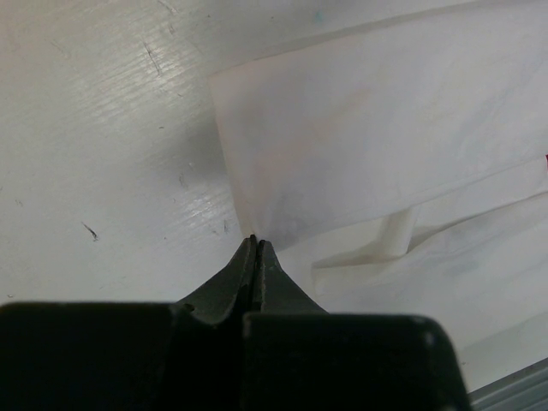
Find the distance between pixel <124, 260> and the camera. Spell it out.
two hundred eight millimetres

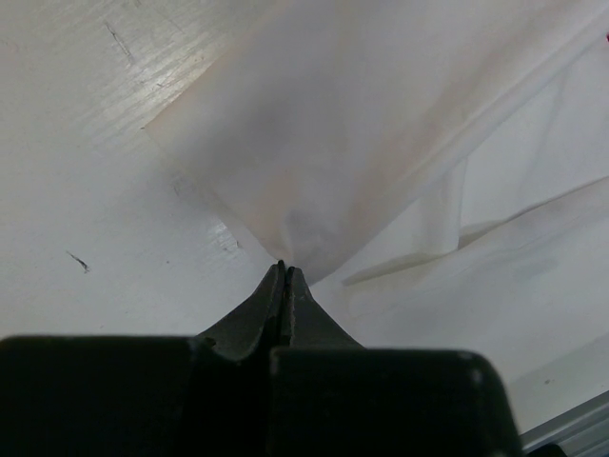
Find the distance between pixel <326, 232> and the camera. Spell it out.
one hundred ninety-three millimetres

